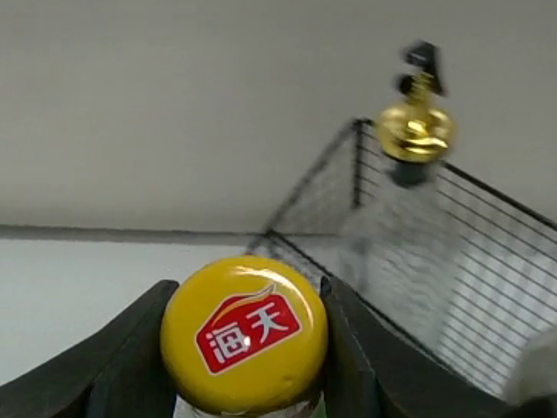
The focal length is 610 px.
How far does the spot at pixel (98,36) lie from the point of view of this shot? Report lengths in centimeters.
50.9 cm.
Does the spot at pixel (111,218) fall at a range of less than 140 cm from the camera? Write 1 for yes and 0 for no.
1
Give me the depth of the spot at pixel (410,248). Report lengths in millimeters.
310 mm.
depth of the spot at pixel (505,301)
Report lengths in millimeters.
563 mm.
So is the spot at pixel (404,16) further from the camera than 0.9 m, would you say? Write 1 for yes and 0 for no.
0
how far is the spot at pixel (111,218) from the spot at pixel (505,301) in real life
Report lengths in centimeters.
41.4 cm.
